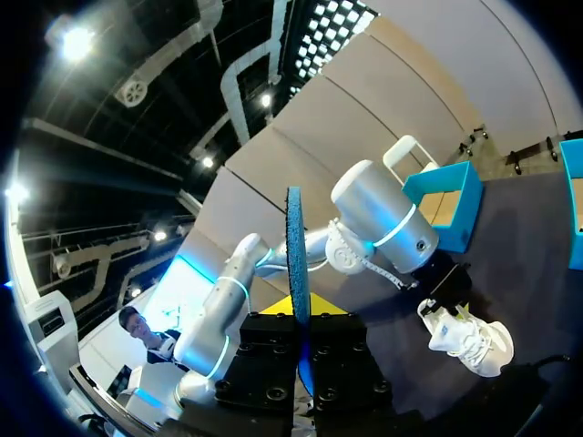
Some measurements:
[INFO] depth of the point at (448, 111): 1485 millimeters
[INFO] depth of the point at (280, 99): 5139 millimeters
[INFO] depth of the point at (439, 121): 1581 millimeters
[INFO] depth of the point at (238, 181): 1595 millimeters
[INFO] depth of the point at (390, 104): 1627 millimeters
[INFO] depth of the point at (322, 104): 1711 millimeters
